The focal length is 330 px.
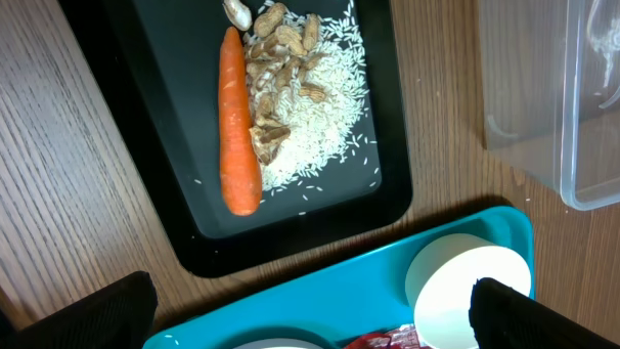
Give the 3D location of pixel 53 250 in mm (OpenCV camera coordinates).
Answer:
(-207, 61, 268)

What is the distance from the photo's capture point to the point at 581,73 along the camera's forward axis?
302 mm

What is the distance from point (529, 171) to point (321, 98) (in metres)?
0.17

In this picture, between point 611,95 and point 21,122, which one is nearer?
point 21,122

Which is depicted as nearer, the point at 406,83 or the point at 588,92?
the point at 406,83

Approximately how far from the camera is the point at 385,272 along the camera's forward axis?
339 millimetres

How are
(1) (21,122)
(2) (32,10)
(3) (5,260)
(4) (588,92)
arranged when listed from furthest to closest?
(4) (588,92), (3) (5,260), (1) (21,122), (2) (32,10)

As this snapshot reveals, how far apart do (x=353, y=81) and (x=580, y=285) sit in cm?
40.2

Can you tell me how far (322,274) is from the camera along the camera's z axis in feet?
1.06

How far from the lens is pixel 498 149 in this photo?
0.29 metres

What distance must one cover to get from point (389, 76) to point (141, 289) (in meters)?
0.21

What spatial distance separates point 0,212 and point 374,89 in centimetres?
30.0

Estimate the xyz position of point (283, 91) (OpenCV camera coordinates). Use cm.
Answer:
(-1.9, -5.9, 23.7)

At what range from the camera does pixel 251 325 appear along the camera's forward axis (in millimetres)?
329

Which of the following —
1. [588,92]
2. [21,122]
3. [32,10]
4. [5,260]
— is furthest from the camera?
[588,92]

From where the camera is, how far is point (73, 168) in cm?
24.9

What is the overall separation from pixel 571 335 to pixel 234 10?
0.24 meters

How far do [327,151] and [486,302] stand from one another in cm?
20.1

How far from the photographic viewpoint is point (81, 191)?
0.26 metres

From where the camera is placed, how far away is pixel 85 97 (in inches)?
9.23

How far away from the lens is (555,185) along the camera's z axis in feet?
0.75

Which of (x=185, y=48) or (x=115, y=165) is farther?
(x=115, y=165)

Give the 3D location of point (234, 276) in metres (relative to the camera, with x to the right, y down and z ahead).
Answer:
(-0.070, 0.095, 0.309)
